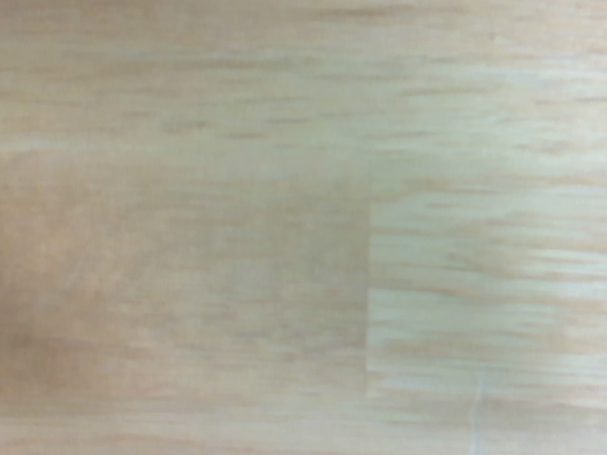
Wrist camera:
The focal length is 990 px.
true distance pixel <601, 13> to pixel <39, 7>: 110 millimeters
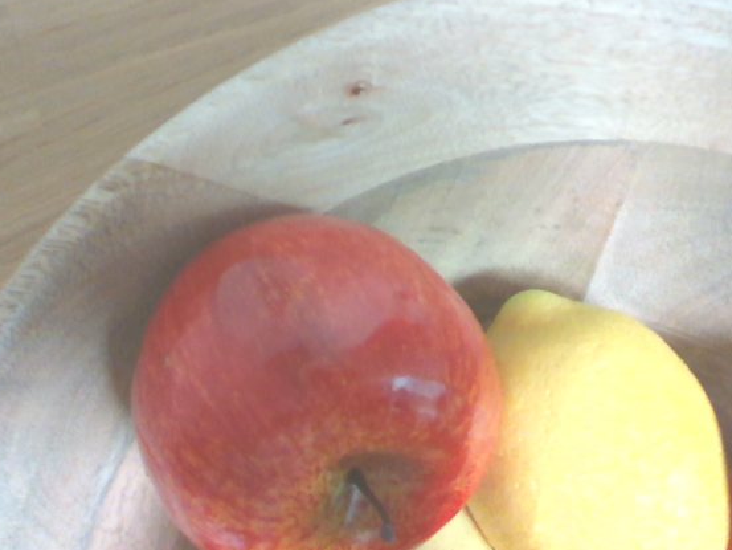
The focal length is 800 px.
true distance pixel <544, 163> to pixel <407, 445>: 80 millimeters
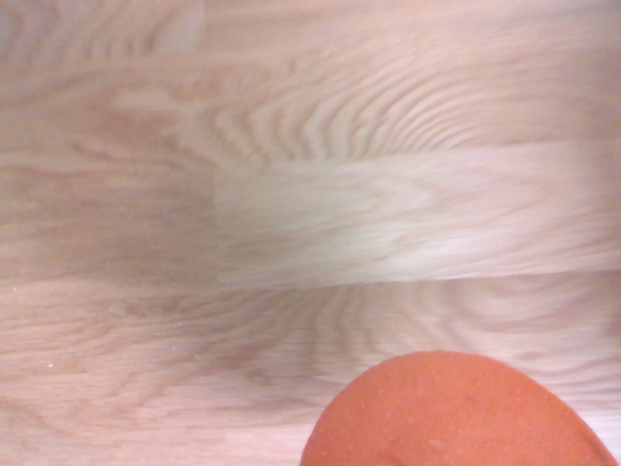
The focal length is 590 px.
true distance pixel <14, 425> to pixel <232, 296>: 101 millimeters
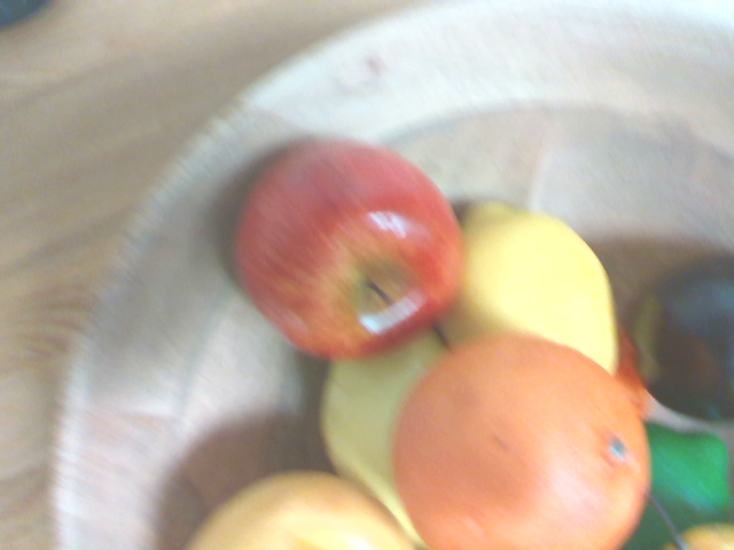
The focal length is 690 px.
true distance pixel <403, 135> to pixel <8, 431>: 252 millimeters
